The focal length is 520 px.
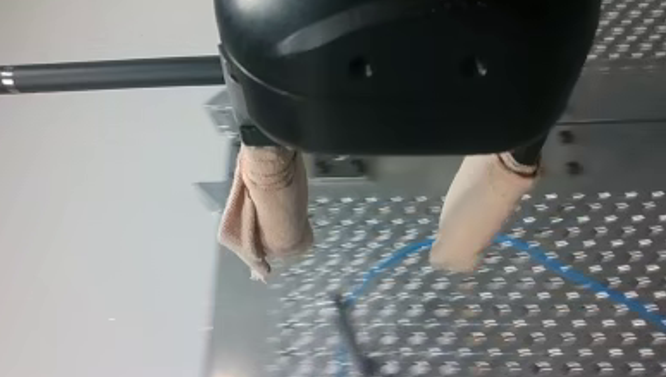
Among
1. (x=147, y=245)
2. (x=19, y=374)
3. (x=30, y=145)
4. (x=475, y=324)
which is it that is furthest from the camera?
(x=30, y=145)

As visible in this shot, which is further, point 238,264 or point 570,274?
point 238,264

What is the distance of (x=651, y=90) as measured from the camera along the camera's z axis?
440 mm

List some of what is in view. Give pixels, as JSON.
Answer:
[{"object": "blue cable", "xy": [580, 279]}]

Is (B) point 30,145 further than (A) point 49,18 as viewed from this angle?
No

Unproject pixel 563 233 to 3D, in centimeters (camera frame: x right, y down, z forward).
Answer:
(17.3, 3.4, 38.9)

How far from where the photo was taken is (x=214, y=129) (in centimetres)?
51.3

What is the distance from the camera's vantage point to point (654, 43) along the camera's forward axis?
46.4 centimetres

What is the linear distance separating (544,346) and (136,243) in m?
0.33

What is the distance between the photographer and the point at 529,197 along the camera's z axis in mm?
406

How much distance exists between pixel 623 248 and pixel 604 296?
42mm

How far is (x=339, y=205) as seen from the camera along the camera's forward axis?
421 mm

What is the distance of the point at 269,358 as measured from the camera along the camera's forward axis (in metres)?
0.37

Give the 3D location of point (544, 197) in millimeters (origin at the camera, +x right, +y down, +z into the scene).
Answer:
(165, 7, 405)

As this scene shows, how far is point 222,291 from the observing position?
398 millimetres

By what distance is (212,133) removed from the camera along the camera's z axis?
51.1 centimetres

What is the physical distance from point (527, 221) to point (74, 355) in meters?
0.36

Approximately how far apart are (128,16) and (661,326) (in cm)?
58.7
